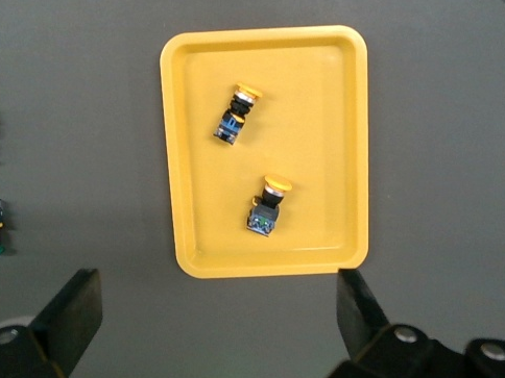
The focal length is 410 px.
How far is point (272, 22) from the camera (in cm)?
53.8
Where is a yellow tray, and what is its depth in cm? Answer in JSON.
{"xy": [303, 134], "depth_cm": 55.8}
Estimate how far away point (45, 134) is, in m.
0.568
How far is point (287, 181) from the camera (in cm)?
55.4
